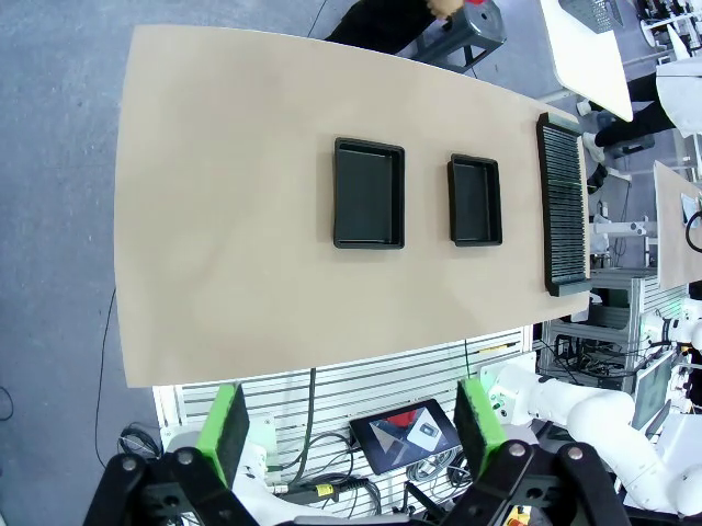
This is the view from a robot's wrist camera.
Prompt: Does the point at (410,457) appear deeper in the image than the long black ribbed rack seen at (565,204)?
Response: no

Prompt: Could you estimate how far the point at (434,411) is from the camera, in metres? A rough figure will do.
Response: approx. 0.93 metres

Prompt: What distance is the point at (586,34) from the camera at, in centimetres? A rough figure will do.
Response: approx. 110 centimetres

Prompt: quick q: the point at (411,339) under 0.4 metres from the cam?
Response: no

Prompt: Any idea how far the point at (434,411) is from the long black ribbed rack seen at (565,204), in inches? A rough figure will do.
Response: approx. 25 inches

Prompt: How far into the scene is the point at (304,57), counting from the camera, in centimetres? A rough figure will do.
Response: approx. 64 centimetres

